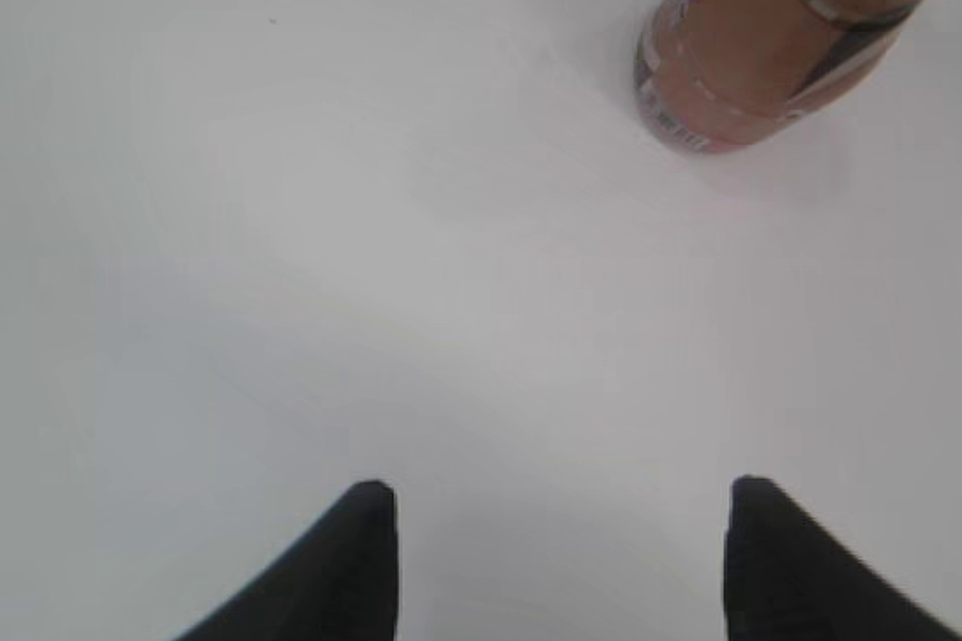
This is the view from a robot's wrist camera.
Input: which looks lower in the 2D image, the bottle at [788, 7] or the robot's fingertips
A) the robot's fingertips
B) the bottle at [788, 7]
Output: A) the robot's fingertips
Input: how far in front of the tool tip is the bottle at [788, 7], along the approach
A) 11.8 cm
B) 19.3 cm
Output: A) 11.8 cm
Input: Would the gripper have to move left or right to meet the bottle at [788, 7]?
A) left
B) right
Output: B) right
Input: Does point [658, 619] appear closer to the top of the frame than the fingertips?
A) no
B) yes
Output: A) no
